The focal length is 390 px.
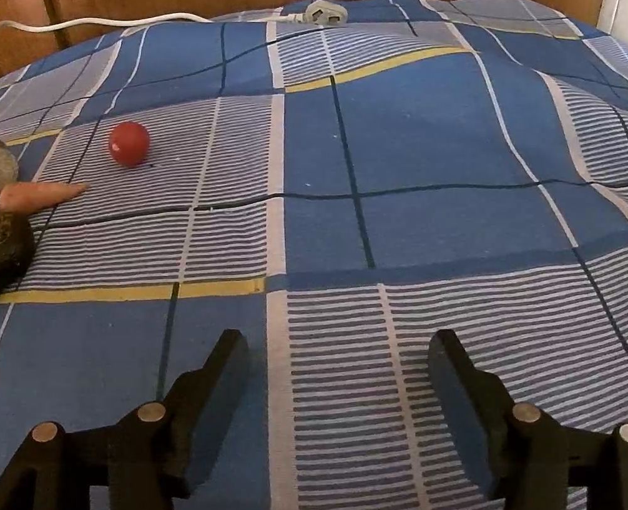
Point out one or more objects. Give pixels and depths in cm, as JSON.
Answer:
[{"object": "red fruit", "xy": [128, 143], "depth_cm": 18.9}, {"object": "carrot", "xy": [37, 195], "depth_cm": 17.6}]

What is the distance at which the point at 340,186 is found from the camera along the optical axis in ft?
0.573

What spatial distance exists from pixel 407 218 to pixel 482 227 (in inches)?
1.30

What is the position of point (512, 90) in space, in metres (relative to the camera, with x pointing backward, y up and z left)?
(-0.189, 0.096, -0.116)

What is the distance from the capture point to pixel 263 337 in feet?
0.421

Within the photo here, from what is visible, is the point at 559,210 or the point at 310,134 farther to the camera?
the point at 310,134

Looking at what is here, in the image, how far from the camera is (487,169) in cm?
17.6

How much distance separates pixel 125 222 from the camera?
0.170 meters

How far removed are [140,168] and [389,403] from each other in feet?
0.586

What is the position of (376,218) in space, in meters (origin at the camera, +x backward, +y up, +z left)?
(-0.160, 0.015, -0.026)

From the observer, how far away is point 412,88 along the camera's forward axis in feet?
0.689

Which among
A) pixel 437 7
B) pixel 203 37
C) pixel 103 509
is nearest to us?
pixel 103 509

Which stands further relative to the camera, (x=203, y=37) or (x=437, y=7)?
(x=437, y=7)

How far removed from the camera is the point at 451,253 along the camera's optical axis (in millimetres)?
145

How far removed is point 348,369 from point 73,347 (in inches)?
4.19

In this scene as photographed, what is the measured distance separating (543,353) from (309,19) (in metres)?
0.307

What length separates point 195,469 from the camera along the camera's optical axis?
0.064 m

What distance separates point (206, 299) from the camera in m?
0.140
